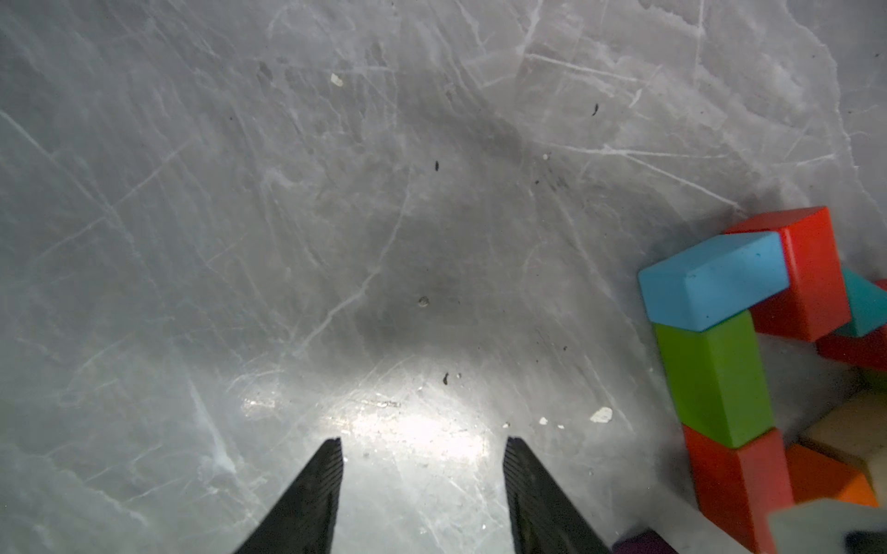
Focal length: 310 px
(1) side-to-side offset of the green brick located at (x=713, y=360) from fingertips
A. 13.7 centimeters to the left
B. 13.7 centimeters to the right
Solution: B
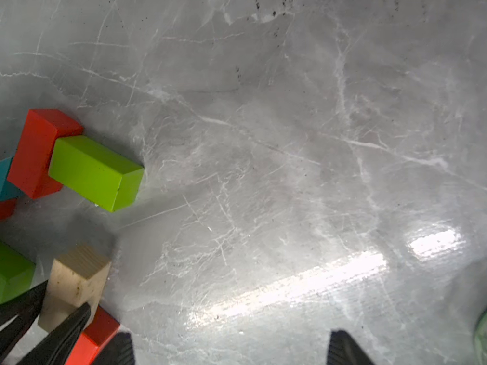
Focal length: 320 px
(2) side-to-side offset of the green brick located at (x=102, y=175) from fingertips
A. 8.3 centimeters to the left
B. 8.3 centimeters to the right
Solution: A
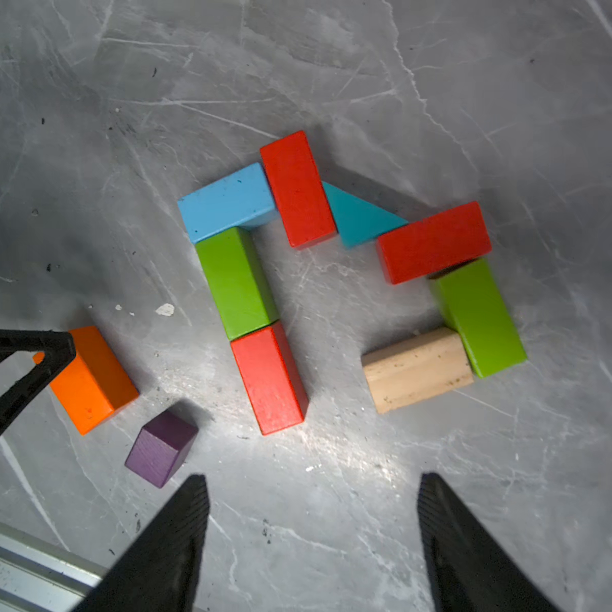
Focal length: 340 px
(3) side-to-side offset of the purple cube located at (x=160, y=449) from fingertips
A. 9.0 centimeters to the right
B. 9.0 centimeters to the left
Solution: B
